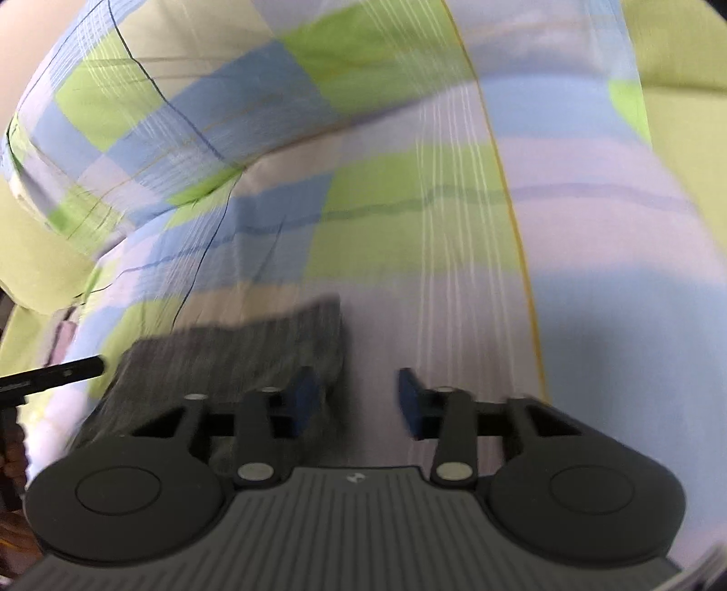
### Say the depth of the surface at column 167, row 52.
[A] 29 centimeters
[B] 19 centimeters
A

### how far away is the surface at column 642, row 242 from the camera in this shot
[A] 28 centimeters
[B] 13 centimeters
B

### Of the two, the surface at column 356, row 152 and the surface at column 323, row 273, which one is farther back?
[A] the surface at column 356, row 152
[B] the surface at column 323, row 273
A

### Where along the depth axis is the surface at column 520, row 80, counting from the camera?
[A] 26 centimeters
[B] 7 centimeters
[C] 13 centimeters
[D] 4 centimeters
A

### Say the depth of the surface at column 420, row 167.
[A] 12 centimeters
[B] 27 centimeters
B

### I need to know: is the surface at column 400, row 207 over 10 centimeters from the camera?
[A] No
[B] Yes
B

